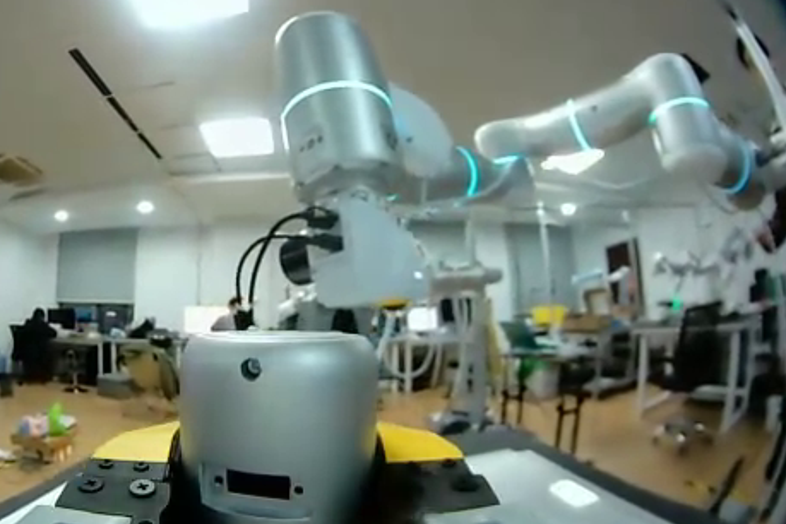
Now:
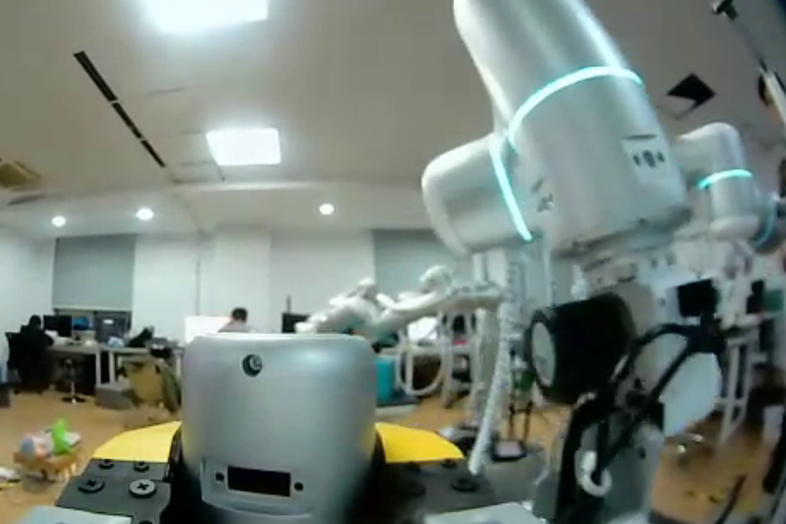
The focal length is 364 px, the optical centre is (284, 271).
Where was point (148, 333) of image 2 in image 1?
[149, 324]
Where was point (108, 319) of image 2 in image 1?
[111, 311]
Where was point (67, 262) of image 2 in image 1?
[71, 256]
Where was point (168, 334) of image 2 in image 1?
[169, 325]
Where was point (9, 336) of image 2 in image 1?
[13, 328]
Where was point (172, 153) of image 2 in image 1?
[168, 145]
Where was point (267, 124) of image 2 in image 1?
[259, 115]
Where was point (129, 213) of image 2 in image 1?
[129, 206]
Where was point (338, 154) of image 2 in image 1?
hidden
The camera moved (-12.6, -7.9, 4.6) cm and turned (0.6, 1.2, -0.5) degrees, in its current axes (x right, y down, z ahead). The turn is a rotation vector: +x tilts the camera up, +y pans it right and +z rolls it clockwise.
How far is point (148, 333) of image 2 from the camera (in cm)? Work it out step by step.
Match in image 1: (149, 324)
Lens distortion: too large to triangulate
Depth by eye ≈ 451.4 cm
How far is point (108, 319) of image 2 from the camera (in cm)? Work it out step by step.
Match in image 1: (111, 311)
Lens distortion: too large to triangulate
Depth by eye ≈ 469.0 cm
